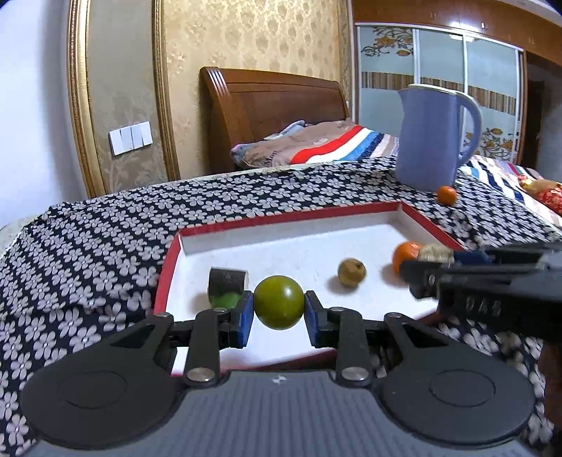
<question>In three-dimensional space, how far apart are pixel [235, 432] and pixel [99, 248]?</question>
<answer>Pixel [99, 248] lies at a distance from pixel [235, 432] of about 402 millimeters.</answer>
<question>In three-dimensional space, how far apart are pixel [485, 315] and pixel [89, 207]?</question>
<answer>Pixel [89, 207] lies at a distance from pixel [485, 315] of about 636 millimeters.</answer>
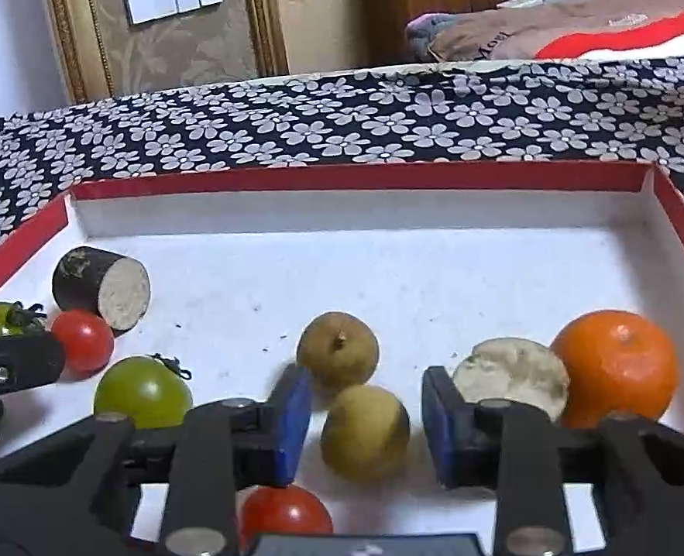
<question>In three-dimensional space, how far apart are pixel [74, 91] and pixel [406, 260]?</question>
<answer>Pixel [406, 260] lies at a distance from pixel [74, 91] of about 823 millimeters.</answer>
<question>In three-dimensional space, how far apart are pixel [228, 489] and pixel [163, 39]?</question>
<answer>Pixel [163, 39] lies at a distance from pixel [228, 489] of about 1000 millimeters.</answer>
